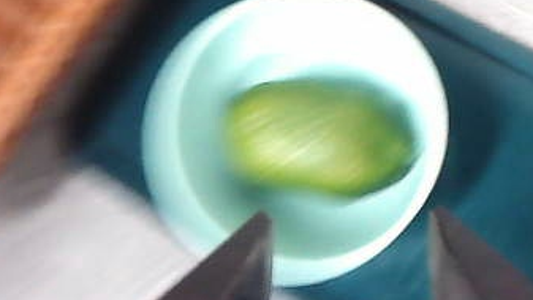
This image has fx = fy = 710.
Q1. Tell me how far the end effector's fingertips are from the teal bowl at [291, 33]. Report lengths in cm. Just the number.
A1. 20.6

